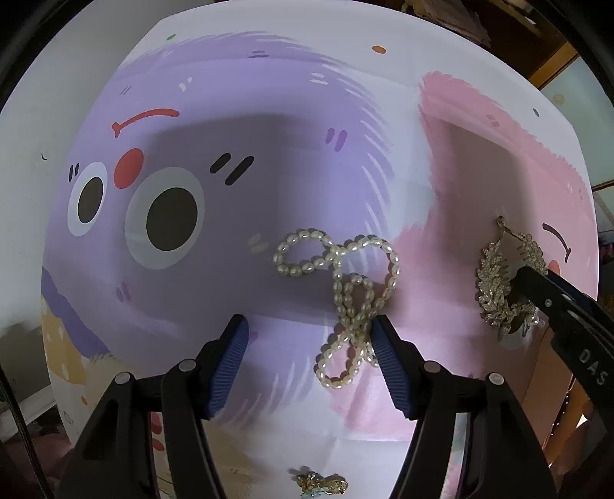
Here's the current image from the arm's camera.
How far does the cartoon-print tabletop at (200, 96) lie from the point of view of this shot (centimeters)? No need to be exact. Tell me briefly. Somewhere near 13 centimeters.
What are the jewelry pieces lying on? A cartoon-print tabletop
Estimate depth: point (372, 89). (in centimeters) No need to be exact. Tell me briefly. About 13 centimeters from the camera.
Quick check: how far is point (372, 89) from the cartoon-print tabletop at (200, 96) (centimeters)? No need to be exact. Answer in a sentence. I get 13 centimeters.
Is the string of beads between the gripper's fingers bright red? No, the beads are a pearly off-white.
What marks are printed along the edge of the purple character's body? Short, light-colored strokes that look like fur are printed along its edge.
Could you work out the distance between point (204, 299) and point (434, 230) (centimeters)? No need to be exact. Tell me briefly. roughly 14 centimeters
